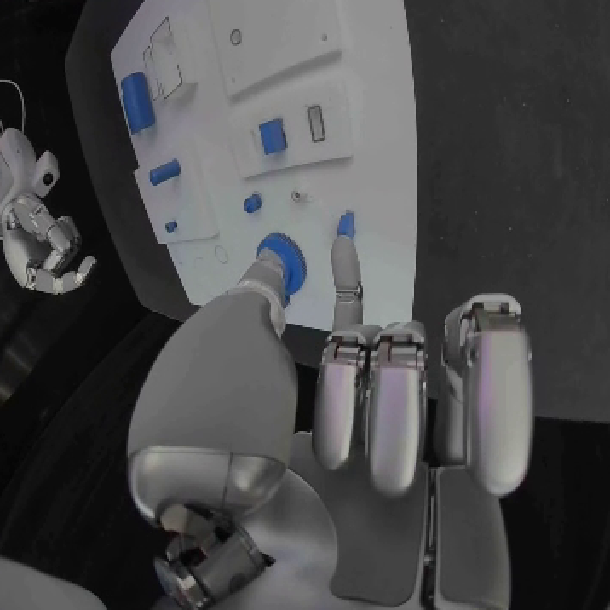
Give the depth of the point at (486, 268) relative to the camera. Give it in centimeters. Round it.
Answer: 17 centimeters
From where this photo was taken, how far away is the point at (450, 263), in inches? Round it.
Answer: 7 inches
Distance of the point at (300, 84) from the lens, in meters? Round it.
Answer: 0.16 meters
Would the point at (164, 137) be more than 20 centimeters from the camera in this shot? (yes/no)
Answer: yes
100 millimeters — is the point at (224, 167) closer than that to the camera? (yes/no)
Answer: no
